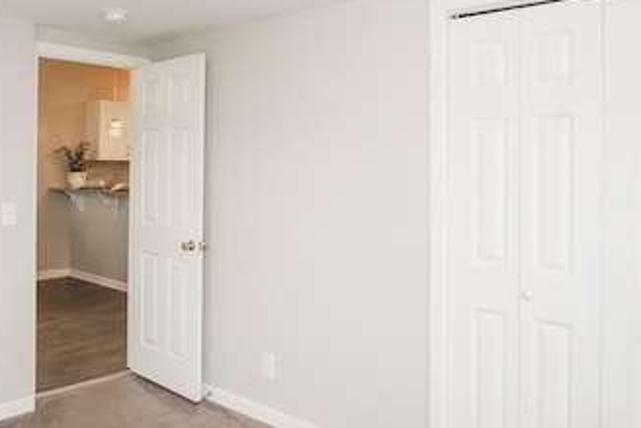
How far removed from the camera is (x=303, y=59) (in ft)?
10.6

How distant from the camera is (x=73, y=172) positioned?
6871 millimetres

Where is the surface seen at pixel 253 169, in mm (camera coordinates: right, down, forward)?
(-412, -277, 3527)

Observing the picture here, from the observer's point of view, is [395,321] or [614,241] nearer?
[614,241]

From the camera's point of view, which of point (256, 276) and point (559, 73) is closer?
point (559, 73)

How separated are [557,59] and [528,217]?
657 mm

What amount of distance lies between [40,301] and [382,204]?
15.0 feet

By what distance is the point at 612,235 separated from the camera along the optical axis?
2397 millimetres

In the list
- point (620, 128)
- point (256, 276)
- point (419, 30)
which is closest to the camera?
point (620, 128)

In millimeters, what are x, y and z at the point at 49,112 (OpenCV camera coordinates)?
(-3264, -1226, 6803)

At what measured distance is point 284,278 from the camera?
3418mm

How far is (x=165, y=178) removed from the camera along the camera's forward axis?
384 cm

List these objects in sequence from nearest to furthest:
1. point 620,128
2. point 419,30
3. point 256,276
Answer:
point 620,128 → point 419,30 → point 256,276

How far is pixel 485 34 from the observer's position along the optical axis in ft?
8.58

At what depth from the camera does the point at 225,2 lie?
3.04 metres

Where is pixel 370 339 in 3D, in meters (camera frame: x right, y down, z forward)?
(0.24, 0.61, 3.07)

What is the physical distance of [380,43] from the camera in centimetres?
291

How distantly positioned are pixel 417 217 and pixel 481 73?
28.2 inches

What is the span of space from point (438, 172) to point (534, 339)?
2.60ft

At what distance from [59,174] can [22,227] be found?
394 cm

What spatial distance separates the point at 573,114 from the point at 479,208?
548 mm

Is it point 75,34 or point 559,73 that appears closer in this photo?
point 559,73

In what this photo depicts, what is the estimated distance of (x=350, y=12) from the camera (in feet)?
9.86
